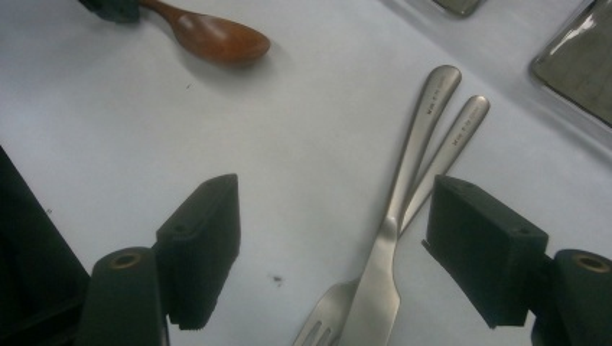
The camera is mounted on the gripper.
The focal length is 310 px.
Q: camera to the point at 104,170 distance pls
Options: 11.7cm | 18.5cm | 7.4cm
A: 18.5cm
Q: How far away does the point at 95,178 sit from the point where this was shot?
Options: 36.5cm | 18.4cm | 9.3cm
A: 18.4cm
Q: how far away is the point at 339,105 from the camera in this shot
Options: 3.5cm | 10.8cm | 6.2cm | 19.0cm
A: 19.0cm
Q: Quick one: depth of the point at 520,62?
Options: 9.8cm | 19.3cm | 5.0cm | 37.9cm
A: 19.3cm
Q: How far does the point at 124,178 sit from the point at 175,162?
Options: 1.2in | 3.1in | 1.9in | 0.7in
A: 1.2in
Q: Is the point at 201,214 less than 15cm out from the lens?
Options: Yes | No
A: Yes
